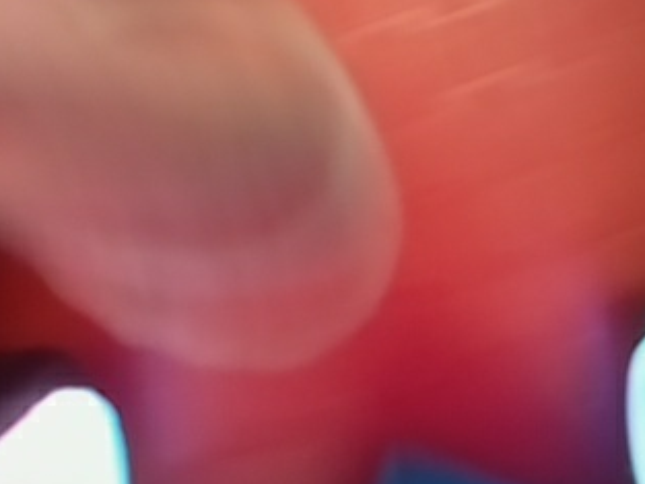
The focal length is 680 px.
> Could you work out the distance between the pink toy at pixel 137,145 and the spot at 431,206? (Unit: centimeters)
3.0 cm
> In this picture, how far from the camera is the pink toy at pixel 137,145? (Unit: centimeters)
6.7 cm
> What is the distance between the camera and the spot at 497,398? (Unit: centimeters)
7.1 cm
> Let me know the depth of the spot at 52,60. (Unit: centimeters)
6.6 cm
